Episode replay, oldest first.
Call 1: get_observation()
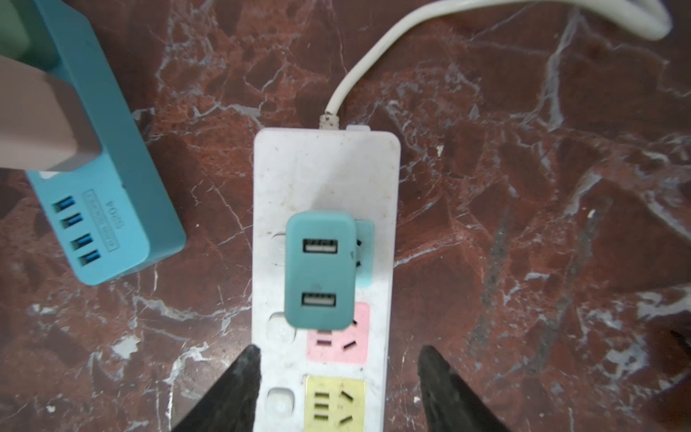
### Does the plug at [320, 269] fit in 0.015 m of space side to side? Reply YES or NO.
NO.

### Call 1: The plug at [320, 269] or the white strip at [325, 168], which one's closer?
The plug.

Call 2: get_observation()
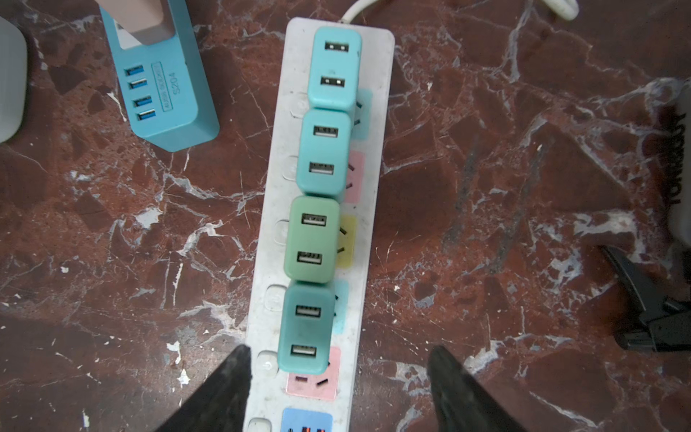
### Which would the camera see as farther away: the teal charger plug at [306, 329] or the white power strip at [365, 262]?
The white power strip.

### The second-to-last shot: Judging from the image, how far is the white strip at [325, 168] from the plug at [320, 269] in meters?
0.059 m.

